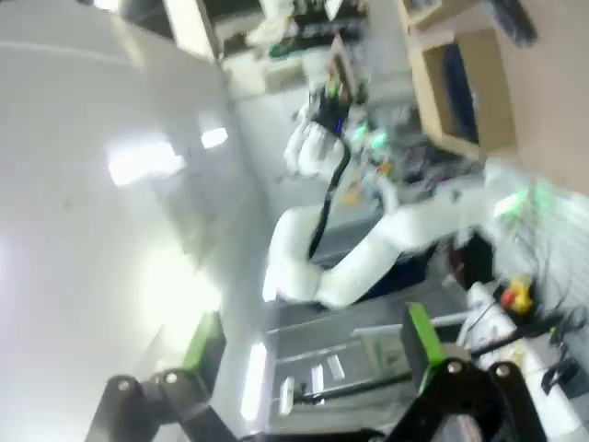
The surface at (64, 403) has a depth from the camera of 3.8 ft.
The distance separating the surface at (303, 287) and the surface at (64, 403) is roughly 4.4 ft.
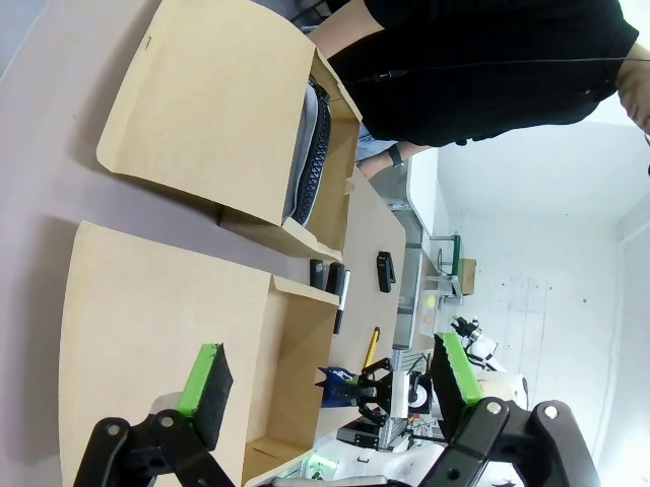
The surface at (581, 48) has a depth from the camera of 1.5 ft.
The distance separating the surface at (583, 287) and the surface at (581, 48) is roughly 11.7 ft.
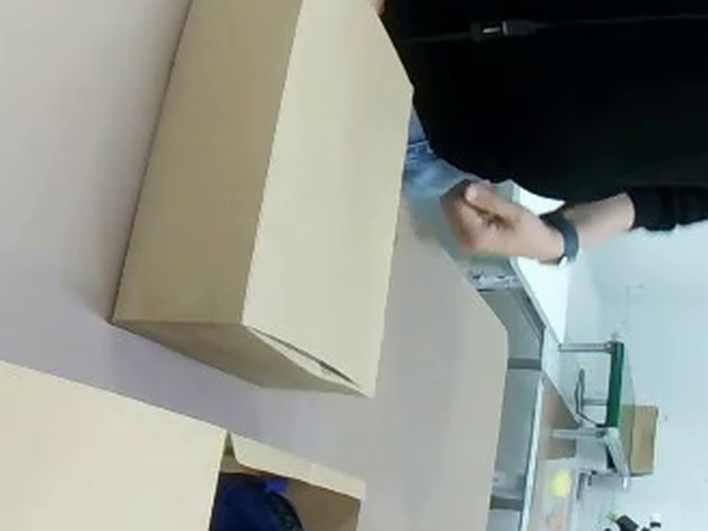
The surface at (33, 383) has a depth from the camera of 0.9 ft.
The distance separating the surface at (689, 406) and the surface at (130, 37) is roughly 12.0 ft.
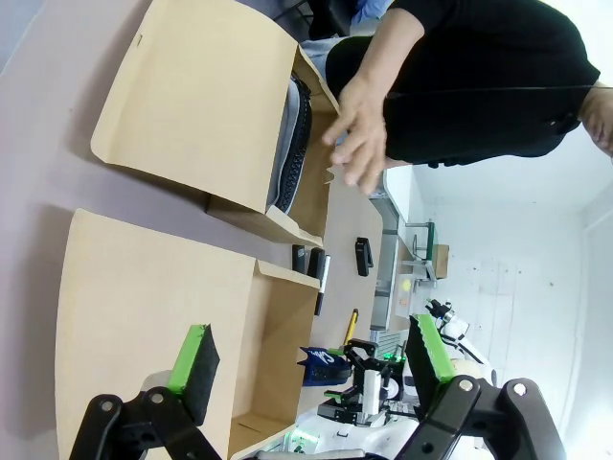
The surface at (123, 395) has a depth from the camera of 0.8 ft.
The distance separating the surface at (229, 294) and the surface at (32, 237) is roughly 0.6 ft.
